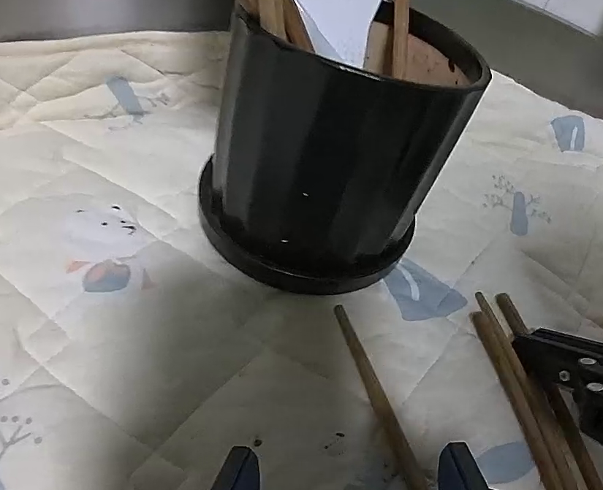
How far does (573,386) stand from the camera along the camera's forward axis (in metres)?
0.16

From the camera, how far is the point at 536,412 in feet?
0.61

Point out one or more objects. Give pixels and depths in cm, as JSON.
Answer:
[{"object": "steel counter", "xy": [565, 33], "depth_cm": 31.5}, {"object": "black pot", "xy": [327, 159], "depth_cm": 15.7}]

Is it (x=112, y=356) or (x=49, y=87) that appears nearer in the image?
(x=112, y=356)

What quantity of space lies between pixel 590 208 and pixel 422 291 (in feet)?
0.69

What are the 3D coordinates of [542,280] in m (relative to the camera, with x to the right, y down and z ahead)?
(0.148, 0.017, 0.249)

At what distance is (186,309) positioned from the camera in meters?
0.19

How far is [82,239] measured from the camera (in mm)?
203

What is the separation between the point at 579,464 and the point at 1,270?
29.8cm

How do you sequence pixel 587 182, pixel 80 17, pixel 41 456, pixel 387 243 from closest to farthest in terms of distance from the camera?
pixel 41 456, pixel 387 243, pixel 80 17, pixel 587 182

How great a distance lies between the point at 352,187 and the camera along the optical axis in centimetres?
16.6

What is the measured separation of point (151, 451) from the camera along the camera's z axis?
0.15 m

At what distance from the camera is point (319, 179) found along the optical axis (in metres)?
0.16

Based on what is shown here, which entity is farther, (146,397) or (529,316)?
(529,316)

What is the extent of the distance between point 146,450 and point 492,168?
29.3cm

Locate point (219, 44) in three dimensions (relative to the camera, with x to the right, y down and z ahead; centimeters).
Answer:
(-5.5, -13.4, 27.4)

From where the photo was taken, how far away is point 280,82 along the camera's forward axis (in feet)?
0.47

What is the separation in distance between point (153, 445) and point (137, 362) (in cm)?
3.5
